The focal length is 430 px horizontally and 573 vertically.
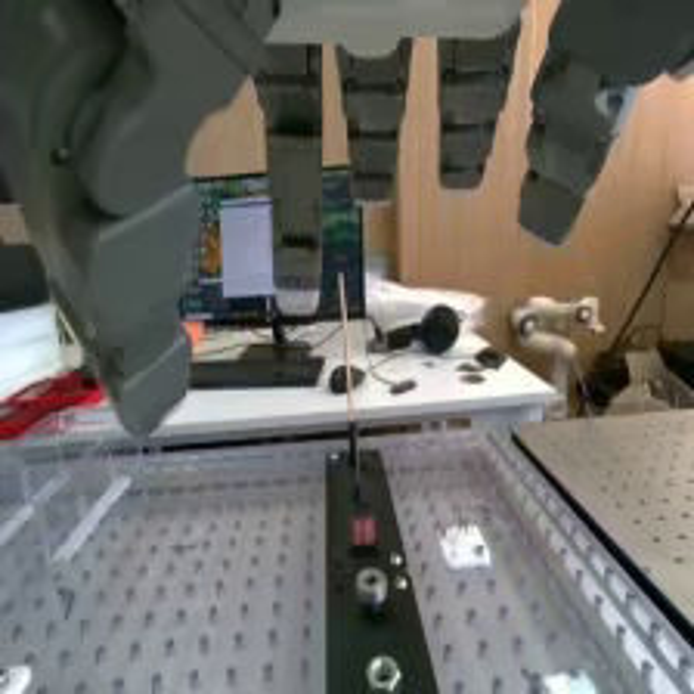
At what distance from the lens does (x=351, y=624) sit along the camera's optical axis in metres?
0.30

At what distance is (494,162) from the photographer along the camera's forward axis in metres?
2.72

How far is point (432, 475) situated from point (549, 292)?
2.73 meters

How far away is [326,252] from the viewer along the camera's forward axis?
1194 millimetres

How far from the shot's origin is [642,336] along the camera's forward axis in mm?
2997

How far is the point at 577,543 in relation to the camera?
1.230ft

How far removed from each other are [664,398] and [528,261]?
98.2 cm

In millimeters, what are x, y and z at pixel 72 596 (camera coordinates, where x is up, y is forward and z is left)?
(-157, 351, 232)

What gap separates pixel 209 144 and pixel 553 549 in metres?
2.83

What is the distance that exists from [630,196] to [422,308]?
2417 millimetres

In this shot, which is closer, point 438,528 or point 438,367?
point 438,528

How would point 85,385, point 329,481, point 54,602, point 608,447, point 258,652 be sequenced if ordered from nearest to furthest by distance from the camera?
1. point 258,652
2. point 54,602
3. point 329,481
4. point 608,447
5. point 85,385

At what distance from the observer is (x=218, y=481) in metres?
0.50

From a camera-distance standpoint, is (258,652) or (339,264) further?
(339,264)

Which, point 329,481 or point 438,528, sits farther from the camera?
point 329,481

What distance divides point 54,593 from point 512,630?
369 millimetres

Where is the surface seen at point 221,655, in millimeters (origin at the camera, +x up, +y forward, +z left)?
(-163, 295, 91)

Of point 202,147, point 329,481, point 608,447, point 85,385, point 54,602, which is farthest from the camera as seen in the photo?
point 202,147

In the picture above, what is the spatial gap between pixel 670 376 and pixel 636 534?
2.47 m

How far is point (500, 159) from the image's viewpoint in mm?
2722

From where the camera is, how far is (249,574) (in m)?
0.36

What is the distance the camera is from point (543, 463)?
50.3 cm

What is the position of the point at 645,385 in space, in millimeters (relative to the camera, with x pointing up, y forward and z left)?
(-174, 2430, -1700)
